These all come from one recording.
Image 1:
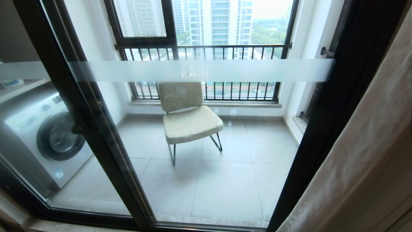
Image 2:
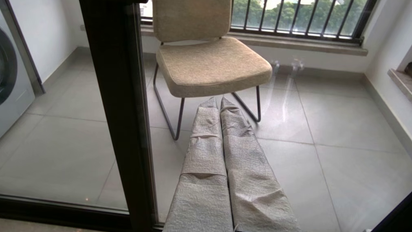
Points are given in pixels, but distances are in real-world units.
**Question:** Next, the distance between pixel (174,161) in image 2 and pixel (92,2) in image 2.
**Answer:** 1.10 metres

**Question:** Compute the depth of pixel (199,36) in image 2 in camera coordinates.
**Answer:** 1.74 metres

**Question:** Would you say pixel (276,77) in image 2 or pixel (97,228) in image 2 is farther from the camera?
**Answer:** pixel (276,77) in image 2

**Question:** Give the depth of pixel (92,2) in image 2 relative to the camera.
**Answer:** 0.47 metres

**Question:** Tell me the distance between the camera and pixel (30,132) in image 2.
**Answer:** 1.56 metres

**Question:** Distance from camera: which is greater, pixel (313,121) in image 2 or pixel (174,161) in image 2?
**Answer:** pixel (313,121) in image 2

